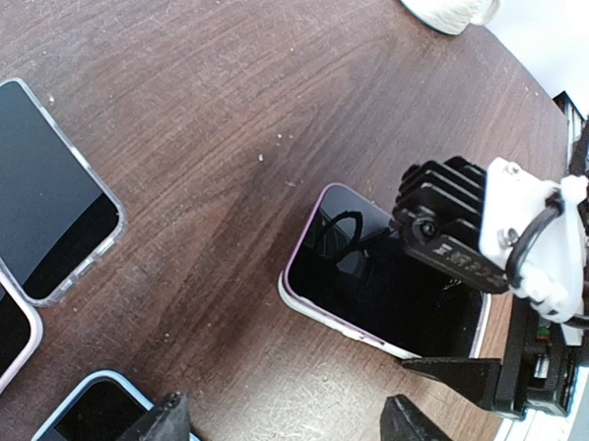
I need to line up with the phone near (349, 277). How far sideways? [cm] right 3.6cm
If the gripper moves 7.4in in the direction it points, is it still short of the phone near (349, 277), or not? no
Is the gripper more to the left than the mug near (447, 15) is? yes
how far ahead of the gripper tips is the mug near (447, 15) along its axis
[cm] about 30.3cm
